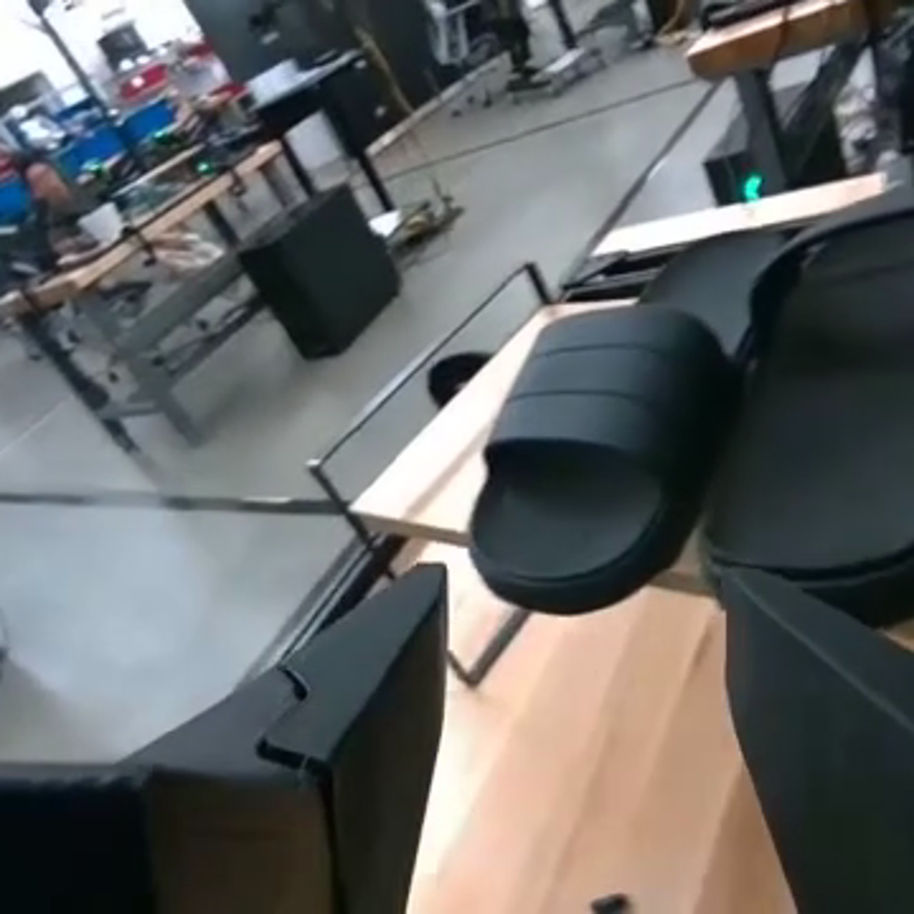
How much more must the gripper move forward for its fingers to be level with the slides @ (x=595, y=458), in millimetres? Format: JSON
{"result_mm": 198}
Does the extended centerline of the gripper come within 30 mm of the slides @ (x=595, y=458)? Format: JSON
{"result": false}
